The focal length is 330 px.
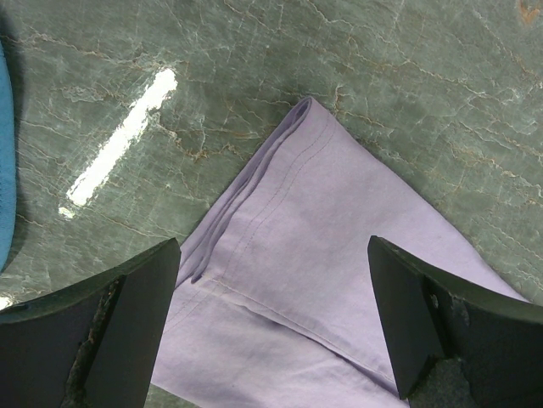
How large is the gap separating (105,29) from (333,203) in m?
0.17

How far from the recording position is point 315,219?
0.23 metres

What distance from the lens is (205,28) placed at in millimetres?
183

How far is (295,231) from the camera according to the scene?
23.2 centimetres

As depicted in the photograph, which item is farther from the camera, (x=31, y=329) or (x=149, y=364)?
(x=149, y=364)

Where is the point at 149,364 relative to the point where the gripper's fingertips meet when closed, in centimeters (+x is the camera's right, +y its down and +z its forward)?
(-4.3, 3.7, -3.4)

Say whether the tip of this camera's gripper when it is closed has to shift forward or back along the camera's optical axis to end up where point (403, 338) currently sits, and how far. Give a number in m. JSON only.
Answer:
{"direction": "back", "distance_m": 0.040}

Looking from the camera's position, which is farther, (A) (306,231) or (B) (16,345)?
(A) (306,231)

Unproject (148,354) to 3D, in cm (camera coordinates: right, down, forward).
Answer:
(-4.4, 5.1, 11.4)

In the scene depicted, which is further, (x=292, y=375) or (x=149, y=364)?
(x=292, y=375)

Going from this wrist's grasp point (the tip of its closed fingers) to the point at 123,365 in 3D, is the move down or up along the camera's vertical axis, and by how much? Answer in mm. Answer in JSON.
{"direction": "down", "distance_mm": 28}

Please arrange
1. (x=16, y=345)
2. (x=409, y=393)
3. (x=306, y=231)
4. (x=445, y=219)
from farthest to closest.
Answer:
(x=445, y=219) > (x=306, y=231) > (x=409, y=393) > (x=16, y=345)

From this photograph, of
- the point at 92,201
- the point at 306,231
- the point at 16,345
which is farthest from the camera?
the point at 306,231

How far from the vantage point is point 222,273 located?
0.746ft

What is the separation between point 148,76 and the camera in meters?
0.18

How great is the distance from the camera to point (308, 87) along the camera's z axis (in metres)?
0.20

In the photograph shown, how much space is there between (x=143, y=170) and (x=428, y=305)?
0.17 metres

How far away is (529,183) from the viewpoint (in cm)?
26.3

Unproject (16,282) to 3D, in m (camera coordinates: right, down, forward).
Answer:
(-0.165, 0.049, 0.209)

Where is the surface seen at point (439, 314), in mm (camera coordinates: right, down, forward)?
(42, 28, 85)

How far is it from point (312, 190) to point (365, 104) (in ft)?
0.21

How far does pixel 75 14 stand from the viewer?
0.555 ft

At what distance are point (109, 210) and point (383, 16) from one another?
205 millimetres

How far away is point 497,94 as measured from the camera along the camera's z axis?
23.2 cm

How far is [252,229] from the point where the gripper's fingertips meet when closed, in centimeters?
7.6

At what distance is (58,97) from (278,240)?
155 millimetres

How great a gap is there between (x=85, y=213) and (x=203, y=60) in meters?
0.12
